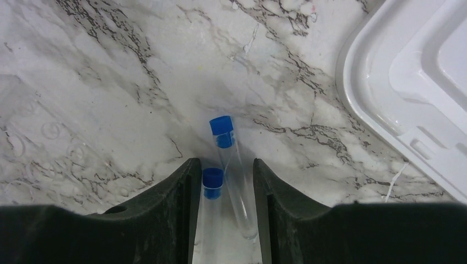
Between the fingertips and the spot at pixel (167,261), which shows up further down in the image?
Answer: The spot at pixel (167,261).
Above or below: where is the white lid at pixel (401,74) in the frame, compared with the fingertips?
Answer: Above.
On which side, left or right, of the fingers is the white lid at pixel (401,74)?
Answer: Right.
